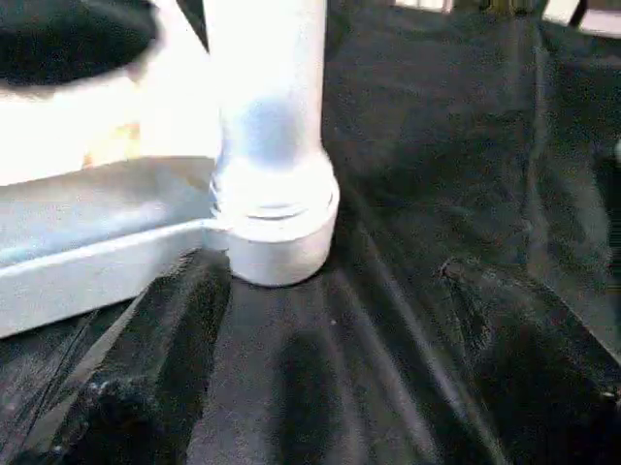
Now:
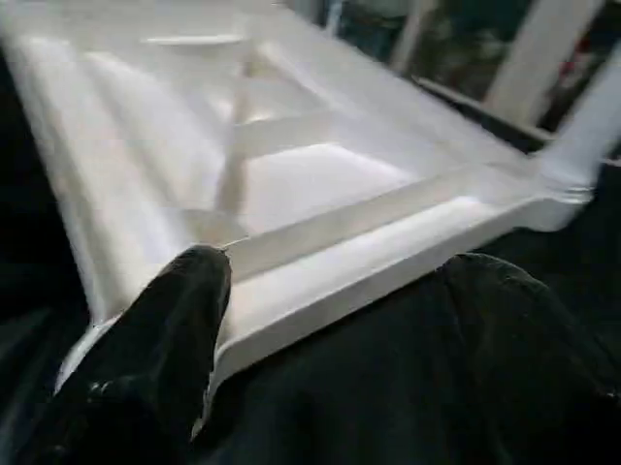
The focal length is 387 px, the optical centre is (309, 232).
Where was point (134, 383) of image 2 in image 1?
on the gripper
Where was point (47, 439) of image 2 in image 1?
on the gripper
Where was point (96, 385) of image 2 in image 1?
on the gripper
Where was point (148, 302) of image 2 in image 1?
on the gripper
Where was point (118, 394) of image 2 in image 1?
on the gripper
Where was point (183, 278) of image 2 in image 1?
on the gripper
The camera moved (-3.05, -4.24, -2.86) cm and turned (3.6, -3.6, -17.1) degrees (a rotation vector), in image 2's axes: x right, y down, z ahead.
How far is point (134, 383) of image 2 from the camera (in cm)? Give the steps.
In image 1: it moves with the camera, so can't triangulate
Depth by eye ≈ 5.4 cm
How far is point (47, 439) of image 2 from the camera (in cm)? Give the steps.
In image 1: it moves with the camera, so can't triangulate
Depth by eye ≈ 4.8 cm
